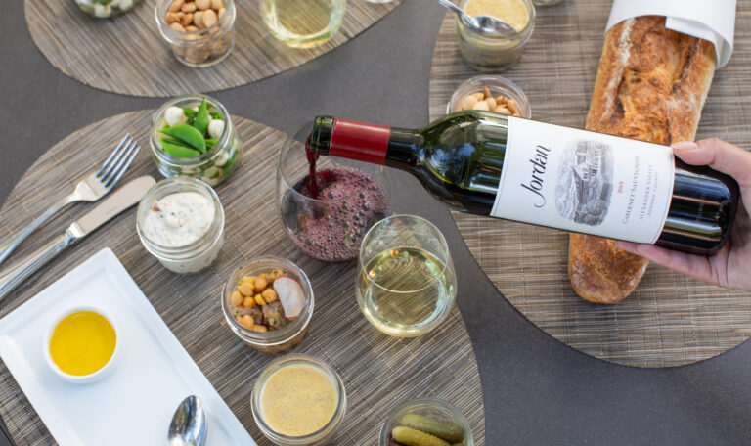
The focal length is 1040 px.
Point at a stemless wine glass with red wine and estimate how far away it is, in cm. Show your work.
Location: (328, 200)
Edges: (284, 144), (361, 242)
Apparent size = √((361 − 284)² + (242 − 144)²) = 125 px
Actual size ≈ 10.1 cm
Distance from the camera = focal length × actual size ÷ apparent size = 1040 × 10.1 ÷ 125 = 84.0 cm
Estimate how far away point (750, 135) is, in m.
0.93
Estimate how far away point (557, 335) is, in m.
0.86
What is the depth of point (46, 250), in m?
0.88
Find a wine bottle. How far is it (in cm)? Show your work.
Location: (549, 175)
Edges: (314, 131), (733, 213)
Apparent size = √((733 − 314)² + (213 − 131)²) = 427 px
Actual size ≈ 30.4 cm
Distance from the camera = focal length × actual size ÷ apparent size = 1040 × 30.4 ÷ 427 = 74.0 cm
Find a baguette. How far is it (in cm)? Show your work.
Location: (644, 111)
Edges: (594, 301), (664, 18)
Apparent size = √((664 − 594)² + (301 − 18)²) = 292 px
Actual size ≈ 25.1 cm
Distance from the camera = focal length × actual size ÷ apparent size = 1040 × 25.1 ÷ 292 = 89.4 cm
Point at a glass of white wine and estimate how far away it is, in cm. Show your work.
Location: (405, 276)
Edges: (402, 215), (409, 336)
Apparent size = √((409 − 402)² + (336 − 215)²) = 121 px
Actual size ≈ 9.8 cm
Distance from the camera = focal length × actual size ÷ apparent size = 1040 × 9.8 ÷ 121 = 84.2 cm
